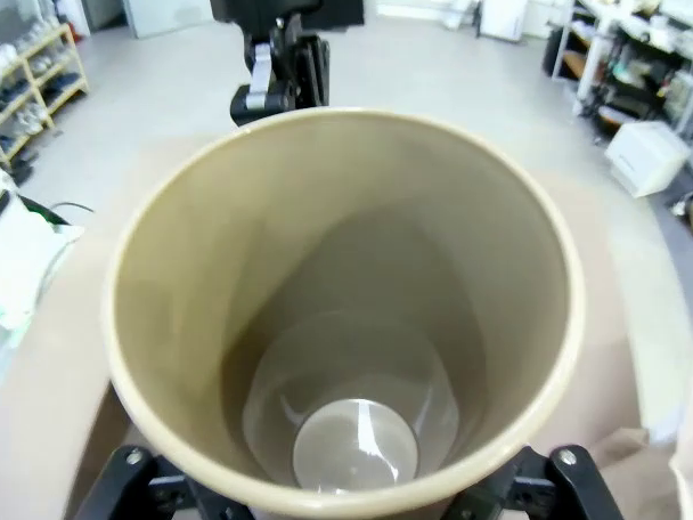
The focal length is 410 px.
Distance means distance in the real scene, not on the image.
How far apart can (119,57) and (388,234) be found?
12.813ft

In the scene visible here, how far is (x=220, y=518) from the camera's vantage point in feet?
0.24

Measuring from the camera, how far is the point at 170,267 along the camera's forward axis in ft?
0.33

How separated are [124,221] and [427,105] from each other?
2.09 meters

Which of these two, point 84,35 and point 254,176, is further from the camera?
point 84,35

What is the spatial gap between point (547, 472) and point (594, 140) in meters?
2.54

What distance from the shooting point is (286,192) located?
0.403 ft

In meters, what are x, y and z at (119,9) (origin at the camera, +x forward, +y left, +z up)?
(3.854, 2.761, 3.073)

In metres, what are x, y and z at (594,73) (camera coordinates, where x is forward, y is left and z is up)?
(1.984, -1.475, 1.119)

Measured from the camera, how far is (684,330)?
1277 millimetres

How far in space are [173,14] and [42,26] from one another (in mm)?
1394

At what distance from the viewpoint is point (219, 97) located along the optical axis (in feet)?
7.54

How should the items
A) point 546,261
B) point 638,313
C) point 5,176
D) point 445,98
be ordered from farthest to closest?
1. point 445,98
2. point 638,313
3. point 5,176
4. point 546,261

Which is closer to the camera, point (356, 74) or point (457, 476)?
point (457, 476)

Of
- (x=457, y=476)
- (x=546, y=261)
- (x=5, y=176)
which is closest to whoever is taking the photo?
(x=457, y=476)

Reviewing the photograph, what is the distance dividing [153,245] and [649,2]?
310.7 cm

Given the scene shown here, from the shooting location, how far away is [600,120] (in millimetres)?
2106

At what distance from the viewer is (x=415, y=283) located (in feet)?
0.45

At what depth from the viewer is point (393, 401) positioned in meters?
0.15

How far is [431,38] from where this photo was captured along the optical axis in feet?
9.49

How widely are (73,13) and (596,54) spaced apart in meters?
4.97

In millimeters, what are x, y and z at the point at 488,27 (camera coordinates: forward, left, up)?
(2958, -1188, 1951)
